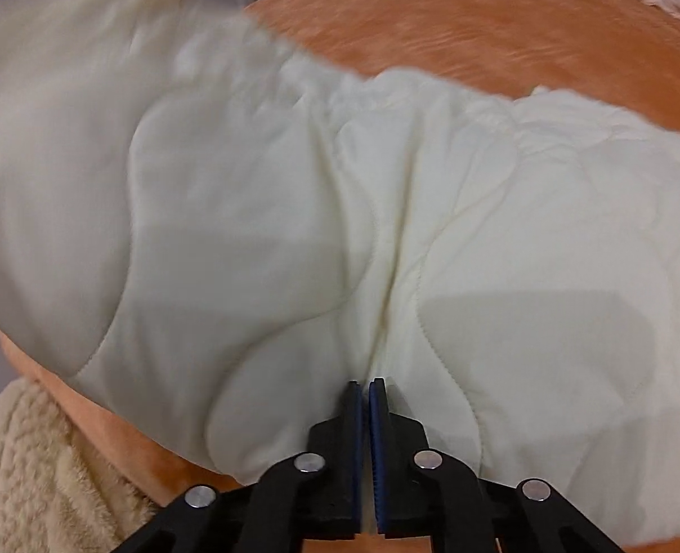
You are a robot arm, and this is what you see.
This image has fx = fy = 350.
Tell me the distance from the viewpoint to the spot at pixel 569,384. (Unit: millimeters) 110 millimeters
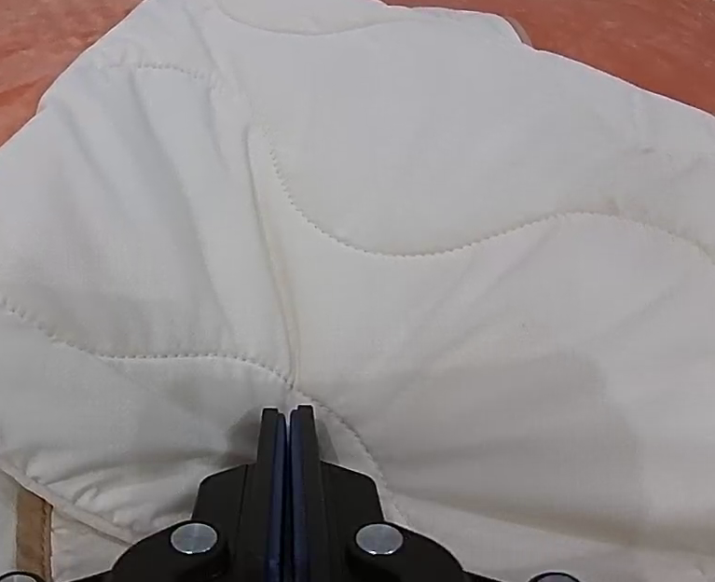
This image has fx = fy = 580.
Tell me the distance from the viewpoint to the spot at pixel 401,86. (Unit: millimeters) 164 millimeters
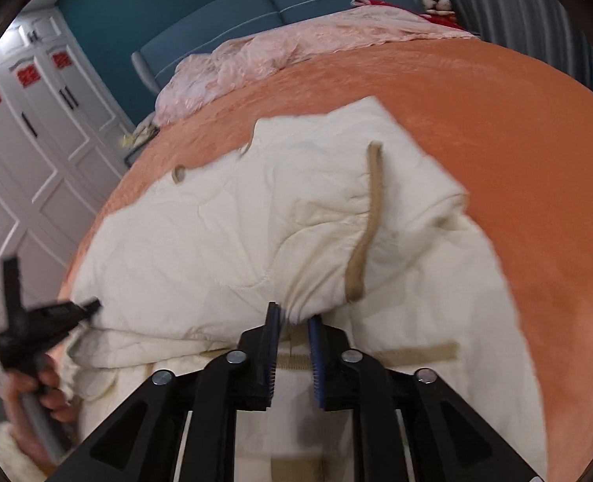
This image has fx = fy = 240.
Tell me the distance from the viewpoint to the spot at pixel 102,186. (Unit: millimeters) 1180 millimeters
